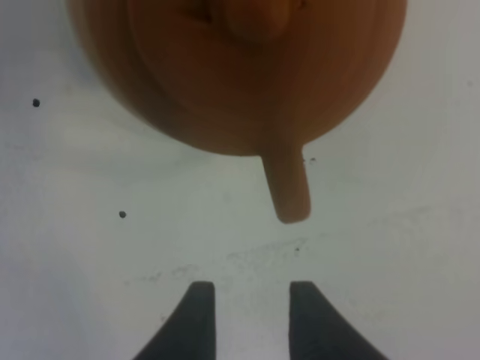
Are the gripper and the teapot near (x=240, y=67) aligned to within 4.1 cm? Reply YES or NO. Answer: NO
